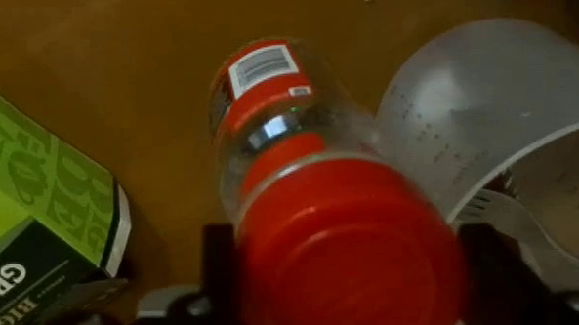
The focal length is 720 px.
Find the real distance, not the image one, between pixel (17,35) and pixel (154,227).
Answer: I get 13.3 cm.
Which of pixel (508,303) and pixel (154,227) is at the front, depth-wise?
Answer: Pixel (508,303) sits closer.
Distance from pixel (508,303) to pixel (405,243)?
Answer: It comes to 2.3 cm.
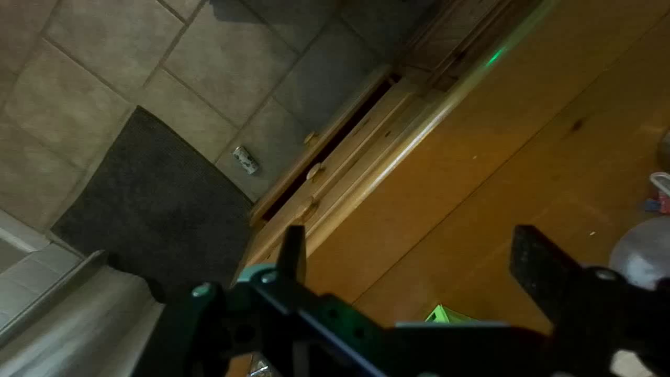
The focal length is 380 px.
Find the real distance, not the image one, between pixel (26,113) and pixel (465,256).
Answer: I get 152.4 cm.
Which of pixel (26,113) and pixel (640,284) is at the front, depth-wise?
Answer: Pixel (640,284) sits closer.
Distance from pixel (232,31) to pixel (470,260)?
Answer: It comes to 107.3 cm.
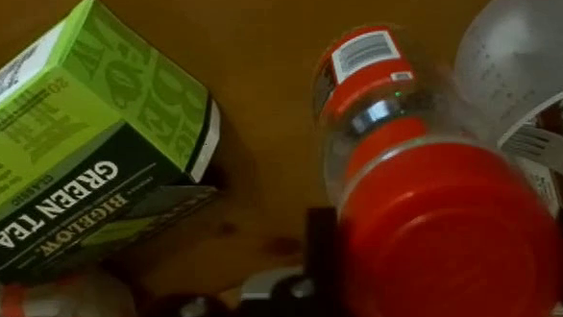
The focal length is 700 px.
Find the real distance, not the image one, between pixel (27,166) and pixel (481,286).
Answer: I get 27.0 cm.
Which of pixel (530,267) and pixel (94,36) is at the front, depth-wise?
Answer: Pixel (530,267) sits closer.
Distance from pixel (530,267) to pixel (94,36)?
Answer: It comes to 26.3 cm.
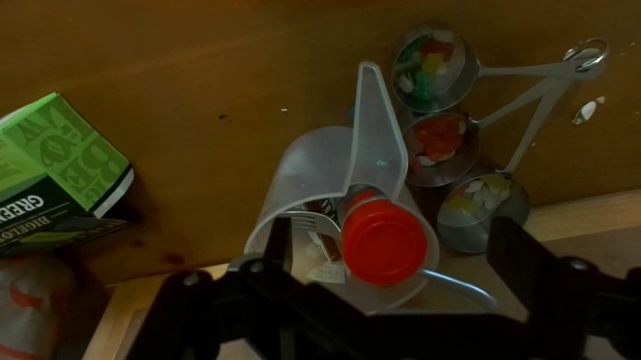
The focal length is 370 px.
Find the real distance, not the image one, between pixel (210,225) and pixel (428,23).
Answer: I get 29.1 cm.
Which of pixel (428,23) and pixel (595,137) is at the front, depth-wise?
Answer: Pixel (428,23) sits closer.
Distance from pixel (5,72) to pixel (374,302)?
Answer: It comes to 35.9 cm.
